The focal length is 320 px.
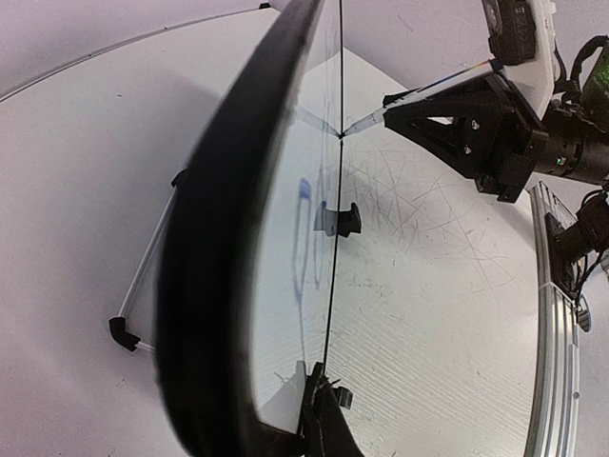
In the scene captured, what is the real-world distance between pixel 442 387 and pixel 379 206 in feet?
0.662

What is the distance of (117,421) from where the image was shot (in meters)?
0.155

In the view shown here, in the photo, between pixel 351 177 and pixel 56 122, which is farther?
pixel 351 177

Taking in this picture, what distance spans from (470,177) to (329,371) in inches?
7.14

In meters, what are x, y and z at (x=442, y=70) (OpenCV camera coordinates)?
(0.296, -0.306, 0.561)

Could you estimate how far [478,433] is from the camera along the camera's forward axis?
0.232 metres

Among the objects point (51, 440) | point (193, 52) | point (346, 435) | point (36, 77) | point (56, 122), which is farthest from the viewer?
point (193, 52)

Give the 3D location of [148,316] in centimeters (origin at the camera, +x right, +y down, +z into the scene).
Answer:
(-10.2, 6.5, 20.2)

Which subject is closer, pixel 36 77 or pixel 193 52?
pixel 36 77

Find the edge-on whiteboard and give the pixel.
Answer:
[219, 238]

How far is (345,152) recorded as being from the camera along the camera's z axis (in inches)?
14.99

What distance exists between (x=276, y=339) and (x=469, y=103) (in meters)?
0.208

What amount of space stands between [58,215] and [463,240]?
1.441ft

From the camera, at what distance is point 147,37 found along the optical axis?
0.390 meters

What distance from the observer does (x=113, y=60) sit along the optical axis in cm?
33.5

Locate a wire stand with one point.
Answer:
(118, 329)

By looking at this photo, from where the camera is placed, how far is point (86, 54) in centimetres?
35.0

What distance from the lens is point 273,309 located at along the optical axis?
226 mm

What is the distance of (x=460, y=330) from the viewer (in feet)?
0.965
